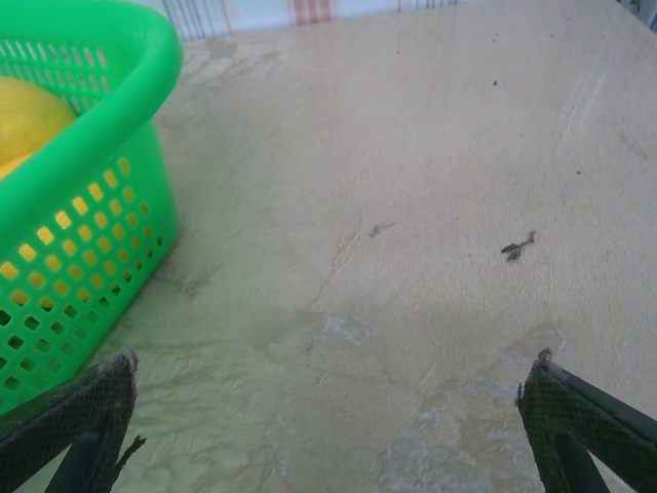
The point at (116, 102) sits 0.128 metres from the camera.
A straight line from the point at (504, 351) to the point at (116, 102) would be 0.166 metres long.
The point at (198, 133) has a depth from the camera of 0.276 metres.
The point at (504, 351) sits 0.158 metres from the camera.
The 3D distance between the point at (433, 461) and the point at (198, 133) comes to 0.239 metres.
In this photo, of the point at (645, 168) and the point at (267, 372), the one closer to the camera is the point at (267, 372).
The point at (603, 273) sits 0.174 metres from the camera.
